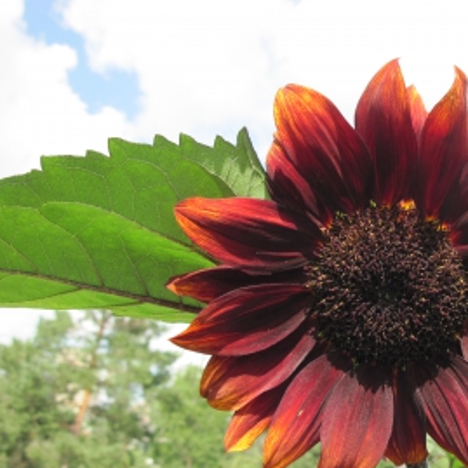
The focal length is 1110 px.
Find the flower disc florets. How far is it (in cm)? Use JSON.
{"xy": [388, 287], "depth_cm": 37.4}
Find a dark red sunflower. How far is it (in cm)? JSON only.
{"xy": [385, 284], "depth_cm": 37.4}
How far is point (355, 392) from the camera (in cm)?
36.2
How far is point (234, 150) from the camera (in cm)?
36.9
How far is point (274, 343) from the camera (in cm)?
36.8
